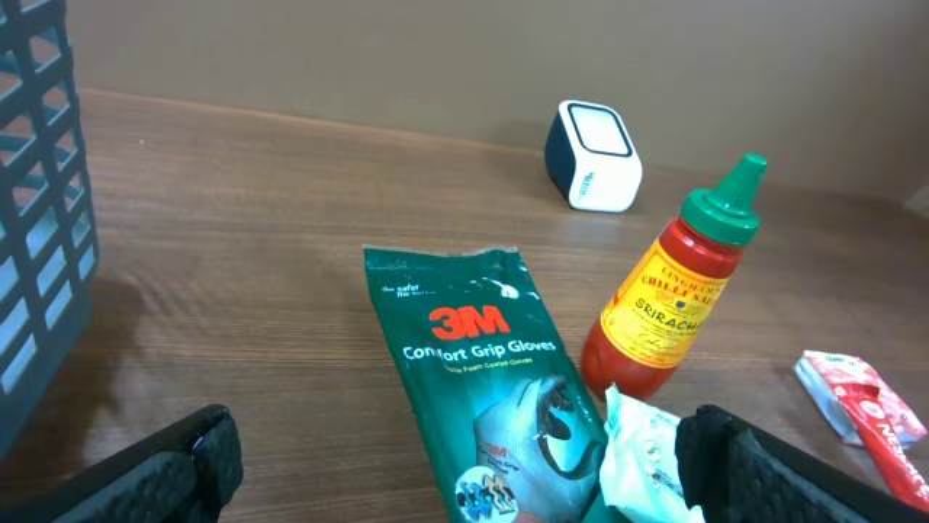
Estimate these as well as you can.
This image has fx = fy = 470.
* **required lateral move for the bottle:** Right
* **distance, fingertips to the red tube:** 15.8 inches
* **the bottle approach depth from the jaw tips:** 6.8 inches
